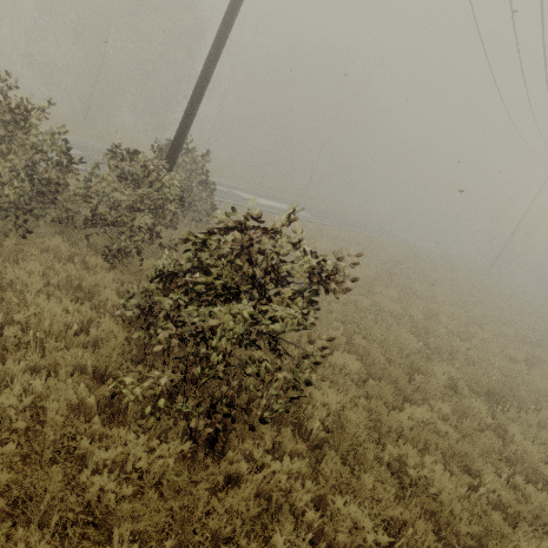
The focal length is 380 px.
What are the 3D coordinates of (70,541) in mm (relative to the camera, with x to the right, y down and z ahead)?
(-1799, 2356, 3209)

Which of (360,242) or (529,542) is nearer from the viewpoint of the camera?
(529,542)

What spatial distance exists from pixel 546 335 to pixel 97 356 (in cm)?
2171

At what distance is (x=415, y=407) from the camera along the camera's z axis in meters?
7.07

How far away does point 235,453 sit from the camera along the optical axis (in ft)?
14.7

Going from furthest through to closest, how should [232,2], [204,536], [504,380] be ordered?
1. [504,380]
2. [232,2]
3. [204,536]

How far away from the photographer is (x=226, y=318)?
13.1ft

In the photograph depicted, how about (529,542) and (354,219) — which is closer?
(529,542)

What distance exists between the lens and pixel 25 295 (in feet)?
18.7

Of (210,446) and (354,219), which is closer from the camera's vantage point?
(210,446)

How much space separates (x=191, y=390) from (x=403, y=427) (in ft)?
12.2

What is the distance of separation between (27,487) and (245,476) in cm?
220

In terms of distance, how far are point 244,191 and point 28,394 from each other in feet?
73.5

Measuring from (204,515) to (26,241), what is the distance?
5983 millimetres

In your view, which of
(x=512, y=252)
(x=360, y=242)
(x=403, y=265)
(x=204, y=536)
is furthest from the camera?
(x=512, y=252)

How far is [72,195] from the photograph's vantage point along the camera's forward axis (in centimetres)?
799

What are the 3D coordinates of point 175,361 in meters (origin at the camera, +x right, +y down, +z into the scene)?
(-1.45, 1.27, 5.39)

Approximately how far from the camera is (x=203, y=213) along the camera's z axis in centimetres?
1248

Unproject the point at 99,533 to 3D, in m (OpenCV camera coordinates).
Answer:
(-1.61, 2.39, 3.38)

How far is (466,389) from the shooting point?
899 centimetres
